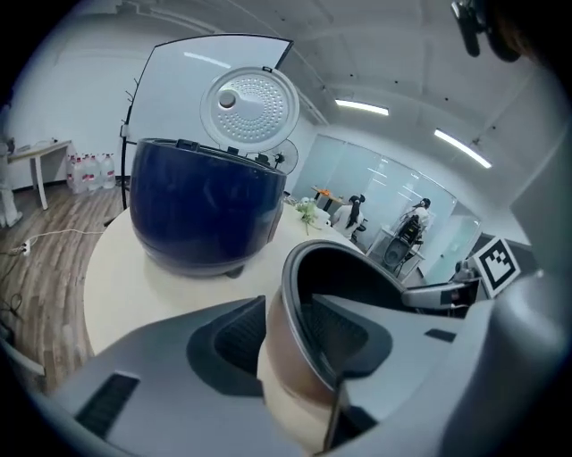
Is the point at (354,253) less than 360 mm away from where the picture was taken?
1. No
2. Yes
2.
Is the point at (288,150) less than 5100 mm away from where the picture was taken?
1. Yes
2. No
1.
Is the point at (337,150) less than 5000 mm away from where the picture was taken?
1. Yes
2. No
1.
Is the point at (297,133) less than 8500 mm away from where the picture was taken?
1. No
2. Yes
2.
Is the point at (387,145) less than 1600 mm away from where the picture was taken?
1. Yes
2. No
2.
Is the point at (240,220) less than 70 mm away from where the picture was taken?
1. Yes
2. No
2.
